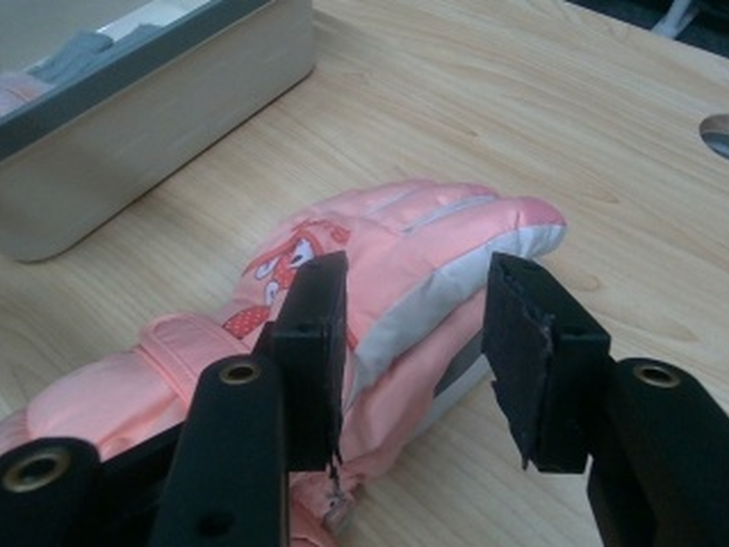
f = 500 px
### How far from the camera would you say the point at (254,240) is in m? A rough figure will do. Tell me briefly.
Around 0.29 meters.

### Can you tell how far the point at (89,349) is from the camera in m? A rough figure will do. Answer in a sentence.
Its depth is about 0.25 meters.

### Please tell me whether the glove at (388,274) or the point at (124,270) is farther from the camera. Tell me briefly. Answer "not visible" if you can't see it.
Looks like the point at (124,270).

